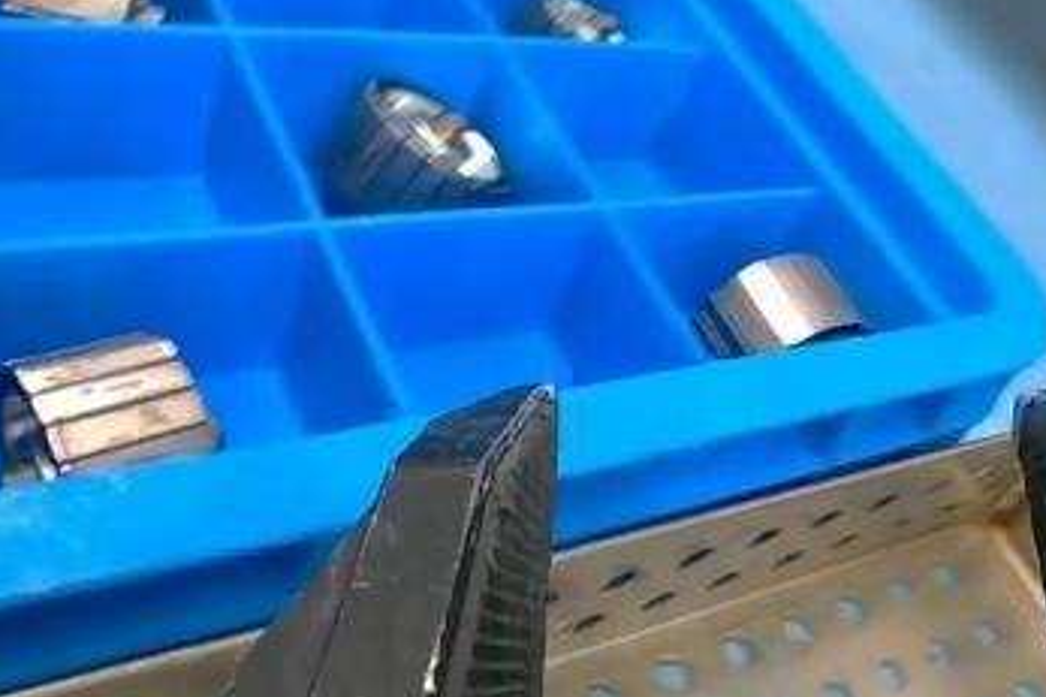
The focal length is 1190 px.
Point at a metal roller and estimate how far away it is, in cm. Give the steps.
Position in the image: (405, 152)
Endpoints: (333, 147), (495, 147)
Apparent span = 495 - 333 = 162 px
True span: about 3.2 cm
Distance = focal length * true span / apparent span = 1190 * 3.2 / 162 = 23.5 cm
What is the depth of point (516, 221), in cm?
21.5
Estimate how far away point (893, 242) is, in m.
0.25
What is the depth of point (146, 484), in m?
0.13
